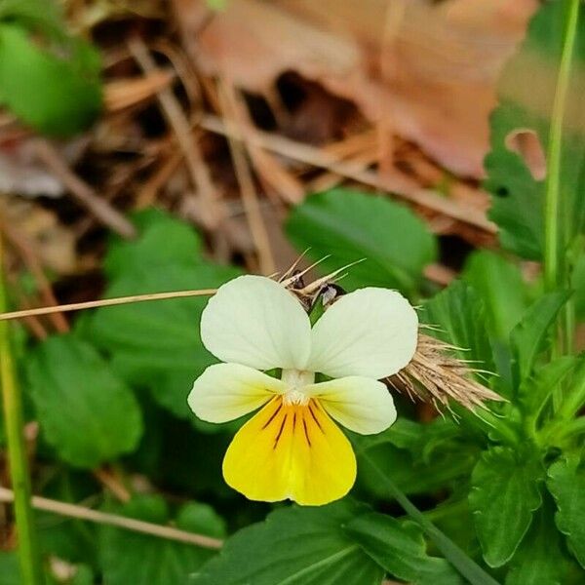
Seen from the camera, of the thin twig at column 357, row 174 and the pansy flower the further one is the thin twig.
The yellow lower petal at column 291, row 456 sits 149 mm from the camera.
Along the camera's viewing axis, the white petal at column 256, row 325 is 142 mm out.
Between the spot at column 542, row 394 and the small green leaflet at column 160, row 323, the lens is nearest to the spot at column 542, row 394.
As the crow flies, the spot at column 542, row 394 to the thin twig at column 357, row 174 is 92 mm.
